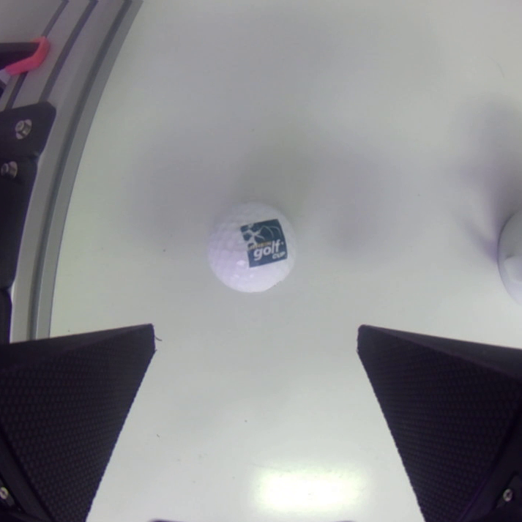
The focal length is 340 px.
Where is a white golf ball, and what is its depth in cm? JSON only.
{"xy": [252, 240], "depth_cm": 14.2}
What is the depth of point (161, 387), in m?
0.175
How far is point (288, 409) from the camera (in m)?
0.167
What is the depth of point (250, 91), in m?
0.204
